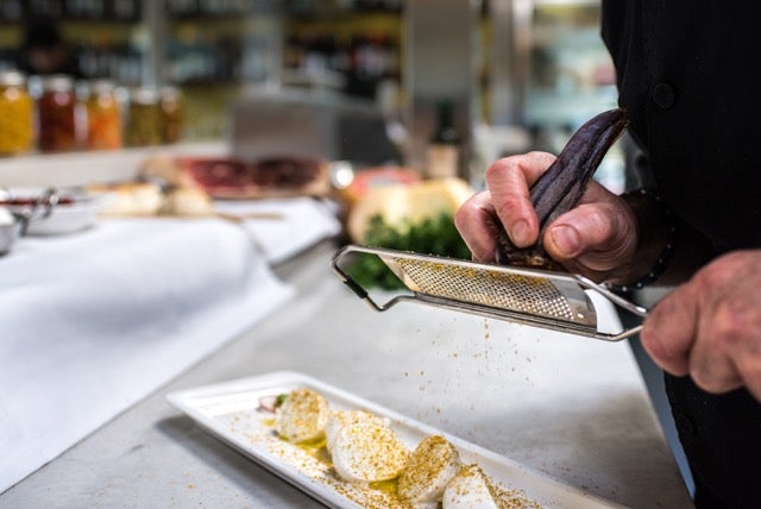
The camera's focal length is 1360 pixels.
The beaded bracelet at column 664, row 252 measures 58 millimeters across.
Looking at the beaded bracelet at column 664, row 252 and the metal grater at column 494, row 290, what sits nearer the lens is the metal grater.
